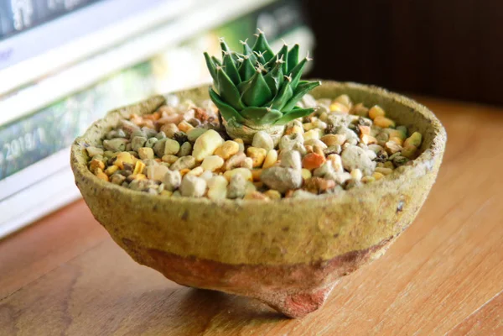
- the green succulent rosette at pixel column 259, row 84 width, estimated: 35 mm
- length (the gray stone at pixel column 282, row 178): 13 mm
- object length the white pebble at pixel column 206, row 144: 11 mm
